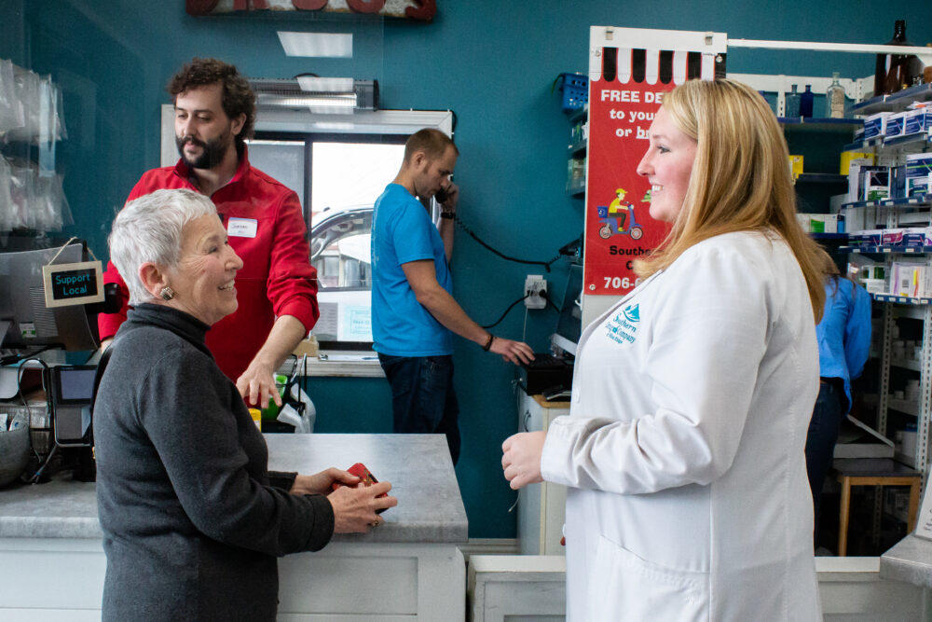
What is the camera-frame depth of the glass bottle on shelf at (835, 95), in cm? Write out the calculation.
Edge pixels: (835, 71), (835, 118)
True span across the line of sight ≈ 24.2 cm
Apparent span = 118 − 71 = 47 px
Focal length ≈ 750 px
Distance = focal length × true span ÷ apparent span = 750 × 24.2 ÷ 47 = 386.2 cm
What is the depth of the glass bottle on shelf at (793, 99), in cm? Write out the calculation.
Edge pixels: (793, 84), (792, 118)
True span across the line of sight ≈ 17.7 cm
Apparent span = √((793 − 792)² + (118 − 84)²) = 34 px
Distance = focal length × true span ÷ apparent span = 750 × 17.7 ÷ 34 = 390.4 cm
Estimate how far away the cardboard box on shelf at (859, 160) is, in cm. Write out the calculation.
Edge pixels: (839, 162), (873, 162)
True span across the line of sight ≈ 17.1 cm
Apparent span = 873 − 839 = 34 px
Distance = focal length × true span ÷ apparent span = 750 × 17.1 ÷ 34 = 377.2 cm
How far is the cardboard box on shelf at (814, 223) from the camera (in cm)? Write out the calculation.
Edge pixels: (798, 221), (838, 222)
True span across the line of sight ≈ 20.4 cm
Apparent span = √((838 − 798)² + (222 − 221)²) = 40 px
Distance = focal length × true span ÷ apparent span = 750 × 20.4 ÷ 40 = 382.5 cm
